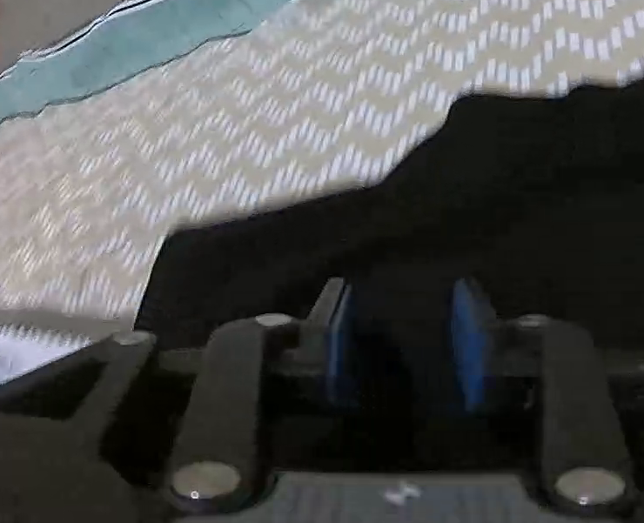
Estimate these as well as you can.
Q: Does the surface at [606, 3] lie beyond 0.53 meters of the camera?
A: Nope.
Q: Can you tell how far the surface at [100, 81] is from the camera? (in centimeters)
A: 67.8
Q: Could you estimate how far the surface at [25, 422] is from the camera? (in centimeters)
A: 7.0
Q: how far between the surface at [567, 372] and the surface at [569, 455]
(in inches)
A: 0.8
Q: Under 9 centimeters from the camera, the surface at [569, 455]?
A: Yep.
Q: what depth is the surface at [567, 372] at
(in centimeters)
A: 8.2
